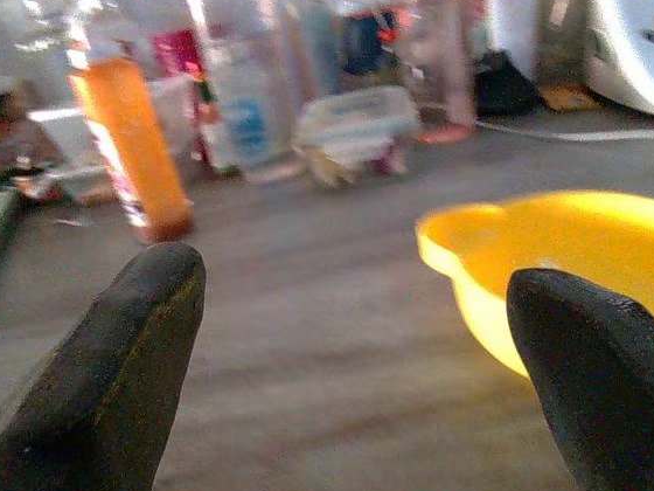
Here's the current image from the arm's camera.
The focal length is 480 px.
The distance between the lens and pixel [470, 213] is 23.6 centimeters.
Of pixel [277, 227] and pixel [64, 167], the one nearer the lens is pixel [277, 227].
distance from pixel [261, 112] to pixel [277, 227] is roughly 15.3 centimeters
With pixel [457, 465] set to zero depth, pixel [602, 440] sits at -10.7 centimeters.
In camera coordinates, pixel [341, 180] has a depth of 43.1 centimeters.
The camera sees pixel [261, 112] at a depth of 48.8 centimeters.
